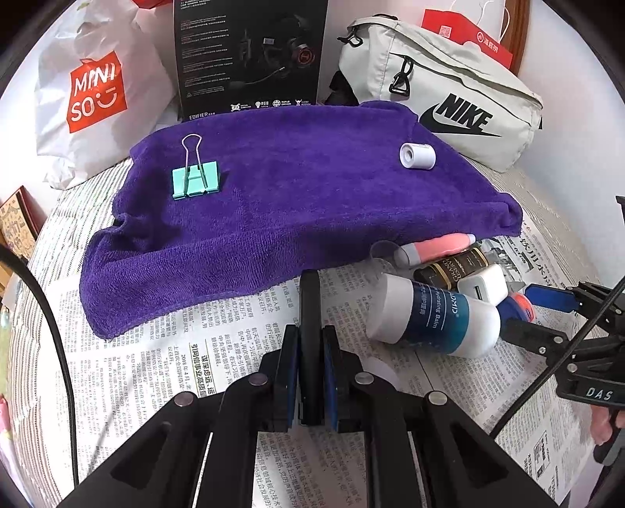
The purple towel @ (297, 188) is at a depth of 7.6 inches.
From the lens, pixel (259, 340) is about 5.0 inches away.
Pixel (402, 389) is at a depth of 4.5 inches.
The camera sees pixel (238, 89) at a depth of 10.4 inches.
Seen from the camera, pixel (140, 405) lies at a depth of 3.7 inches.
